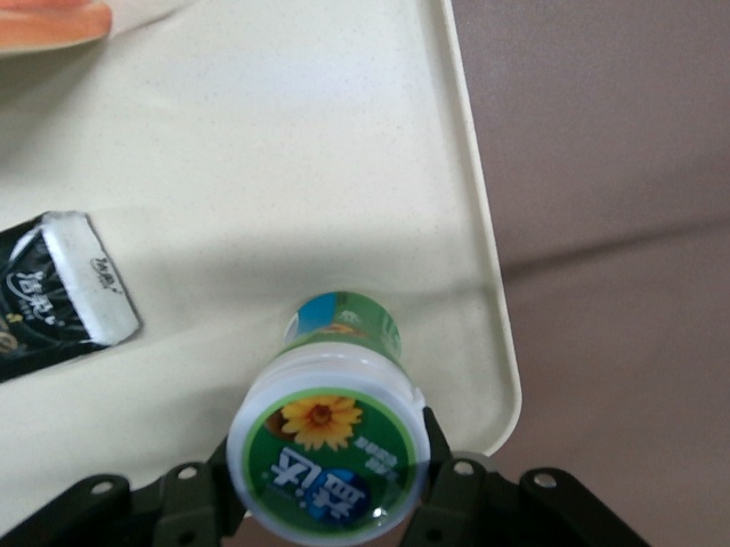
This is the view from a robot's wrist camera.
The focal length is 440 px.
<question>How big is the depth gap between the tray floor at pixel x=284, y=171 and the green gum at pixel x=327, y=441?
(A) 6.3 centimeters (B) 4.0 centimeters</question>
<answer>(A)</answer>
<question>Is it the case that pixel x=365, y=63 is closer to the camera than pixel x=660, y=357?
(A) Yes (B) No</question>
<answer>(A)</answer>
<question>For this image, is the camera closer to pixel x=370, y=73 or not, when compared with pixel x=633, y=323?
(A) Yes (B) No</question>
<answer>(A)</answer>
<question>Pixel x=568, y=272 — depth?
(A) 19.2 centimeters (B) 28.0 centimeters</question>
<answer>(A)</answer>
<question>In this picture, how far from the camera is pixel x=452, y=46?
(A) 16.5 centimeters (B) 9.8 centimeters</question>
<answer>(A)</answer>
